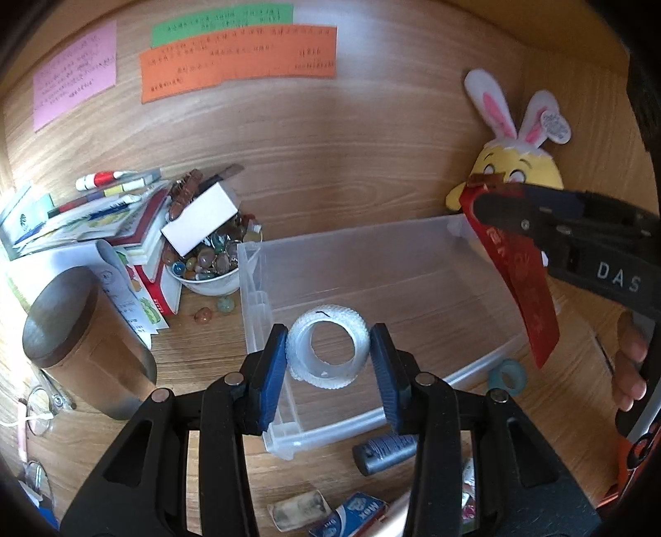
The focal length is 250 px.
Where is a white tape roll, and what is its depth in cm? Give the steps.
Position in the image: (304, 364)
Edge pixels: (288, 336), (367, 356)
Size in pixels = sqrt((367 - 288)^2 + (356 - 336)^2) = 81 px
Physical size: about 3.6 cm
Distance from the camera = focal length * physical size / size in pixels = 250 * 3.6 / 81 = 11.1 cm
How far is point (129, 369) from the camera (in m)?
0.109
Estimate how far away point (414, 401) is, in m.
0.071
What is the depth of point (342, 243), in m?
0.234
